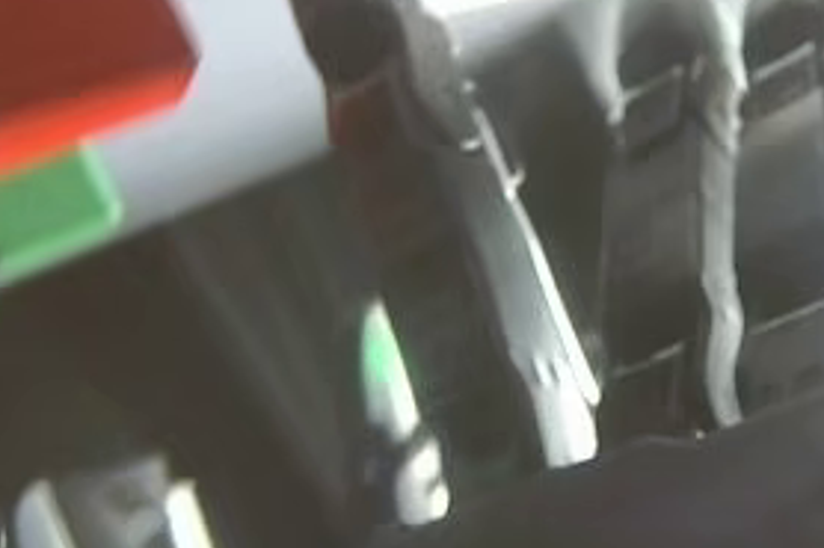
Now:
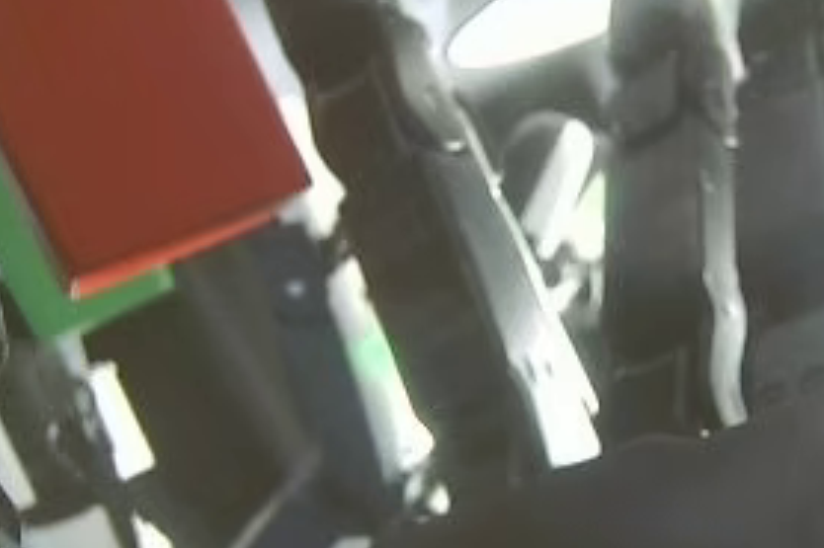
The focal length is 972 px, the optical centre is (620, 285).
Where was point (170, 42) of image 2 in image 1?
out of view
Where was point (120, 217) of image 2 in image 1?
[18, 69]
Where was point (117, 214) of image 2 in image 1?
[15, 66]
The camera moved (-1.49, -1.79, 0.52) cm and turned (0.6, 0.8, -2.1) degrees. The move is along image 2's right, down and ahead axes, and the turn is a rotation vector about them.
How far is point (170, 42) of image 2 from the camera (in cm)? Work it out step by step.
Same point in image 1: out of view, so can't triangulate
Estimated depth ≈ 10.4 cm
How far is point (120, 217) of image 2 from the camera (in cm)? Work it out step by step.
Same point in image 1: (18, 69)
Lens distortion: small
Corrected for the turn = (18, 69) rotated by (-0.6, -0.8, 2.1) degrees = (9, 56)
Parallax in y = 56 - 217 = -161 px
Pixels from centre = 56 - 285 = -229 px
Depth = (focal length * move down - pixels from centre * move ahead) / parallax = (972 * (-1.79) - (-229) * 0.52) / (-161) = (-1739.88 - (-119.08)) / (-161) = -1620.8 / (-161) = 10.1 cm
